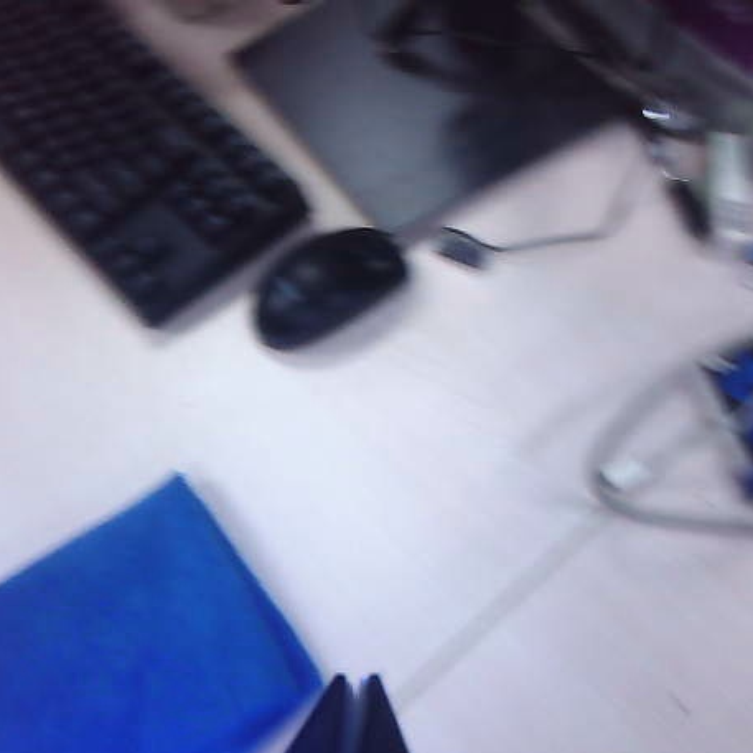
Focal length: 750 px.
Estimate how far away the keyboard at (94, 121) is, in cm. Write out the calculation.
Actual size ≈ 13.2 cm
Edge pixels: (23, 188), (159, 61)
Size in the image = sqrt((159 - 23)^2 + (188 - 61)^2) = 186 px
Distance from the camera = focal length * actual size / size in the image = 750 * 13.2 / 186 = 53.2 cm
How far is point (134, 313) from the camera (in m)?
0.502
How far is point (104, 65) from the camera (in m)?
0.548
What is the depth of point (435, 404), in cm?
47.7
